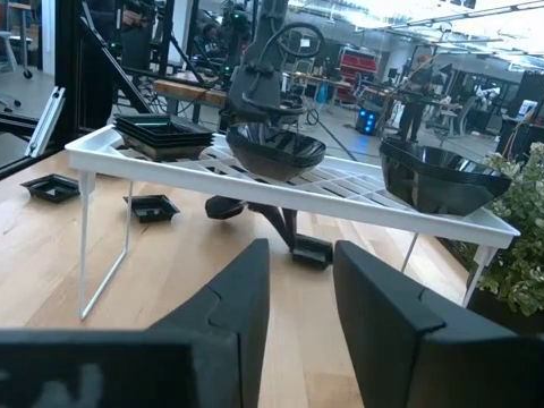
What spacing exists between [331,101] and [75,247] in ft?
13.292

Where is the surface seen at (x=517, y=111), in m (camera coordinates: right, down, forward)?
(2.349, -0.884, 3.534)

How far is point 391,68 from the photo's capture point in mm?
4038

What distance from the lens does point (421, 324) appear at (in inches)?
2.38

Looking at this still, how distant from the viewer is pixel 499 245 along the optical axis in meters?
0.280

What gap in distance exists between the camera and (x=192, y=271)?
408 mm

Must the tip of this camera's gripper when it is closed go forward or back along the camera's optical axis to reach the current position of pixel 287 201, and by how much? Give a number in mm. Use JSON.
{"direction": "forward", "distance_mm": 158}

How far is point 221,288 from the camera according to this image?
74mm

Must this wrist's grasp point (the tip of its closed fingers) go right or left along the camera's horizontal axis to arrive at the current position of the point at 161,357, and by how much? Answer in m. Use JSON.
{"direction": "left", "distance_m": 0.019}

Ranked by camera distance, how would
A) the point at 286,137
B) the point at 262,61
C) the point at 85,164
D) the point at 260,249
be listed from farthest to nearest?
the point at 262,61 > the point at 286,137 > the point at 85,164 > the point at 260,249

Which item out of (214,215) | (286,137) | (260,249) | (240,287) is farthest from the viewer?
(214,215)

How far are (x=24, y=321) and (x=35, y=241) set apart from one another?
0.127m

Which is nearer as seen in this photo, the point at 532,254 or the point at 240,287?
the point at 240,287

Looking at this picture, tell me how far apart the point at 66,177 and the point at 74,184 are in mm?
22

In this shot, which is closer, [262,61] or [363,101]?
[262,61]

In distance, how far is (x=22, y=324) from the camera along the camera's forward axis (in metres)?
0.288

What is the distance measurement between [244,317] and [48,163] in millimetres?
651

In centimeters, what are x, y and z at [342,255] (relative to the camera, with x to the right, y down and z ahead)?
(1.8, 1.3, 9.5)

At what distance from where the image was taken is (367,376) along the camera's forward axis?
3.14 inches

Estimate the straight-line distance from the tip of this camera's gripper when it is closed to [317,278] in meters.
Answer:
0.354

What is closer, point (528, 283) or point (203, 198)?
point (528, 283)

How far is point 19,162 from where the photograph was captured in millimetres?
566

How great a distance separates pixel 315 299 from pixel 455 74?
4.367 m

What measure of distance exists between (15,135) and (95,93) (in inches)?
6.42

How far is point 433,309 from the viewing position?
0.066 m

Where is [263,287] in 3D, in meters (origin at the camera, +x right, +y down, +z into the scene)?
(-0.002, 0.019, 0.084)

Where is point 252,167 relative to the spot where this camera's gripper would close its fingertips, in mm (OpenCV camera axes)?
(-25, -49, 190)
